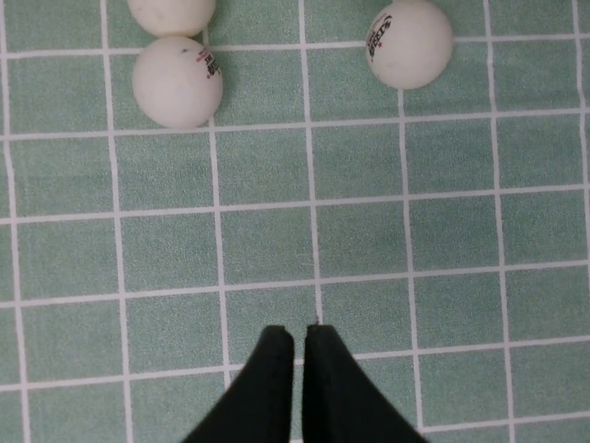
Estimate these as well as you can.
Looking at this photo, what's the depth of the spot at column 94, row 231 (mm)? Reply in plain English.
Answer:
From where the picture was taken, the spot at column 94, row 231 is about 265 mm away.
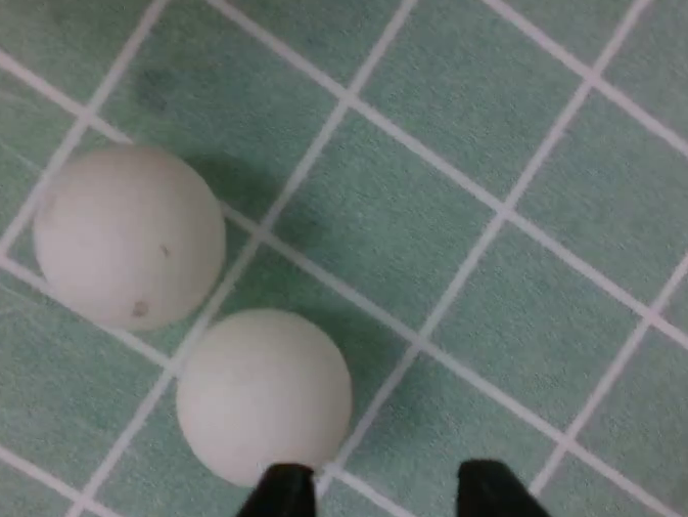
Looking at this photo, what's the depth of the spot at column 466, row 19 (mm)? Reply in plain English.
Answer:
From where the picture was taken, the spot at column 466, row 19 is about 229 mm away.
